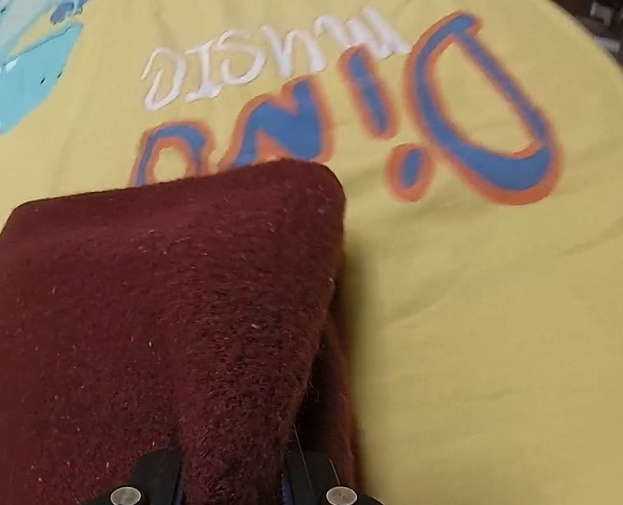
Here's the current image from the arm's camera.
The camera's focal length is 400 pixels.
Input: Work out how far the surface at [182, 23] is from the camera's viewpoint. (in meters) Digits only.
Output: 0.432
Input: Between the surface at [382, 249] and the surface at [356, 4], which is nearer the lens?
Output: surface at [382, 249]
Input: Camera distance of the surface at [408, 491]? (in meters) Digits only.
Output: 0.184
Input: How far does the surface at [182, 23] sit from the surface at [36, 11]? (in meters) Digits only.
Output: 0.615
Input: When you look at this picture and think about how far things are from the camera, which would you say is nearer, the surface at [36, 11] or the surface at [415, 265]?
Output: surface at [415, 265]
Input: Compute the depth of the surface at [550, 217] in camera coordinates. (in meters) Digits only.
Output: 0.243
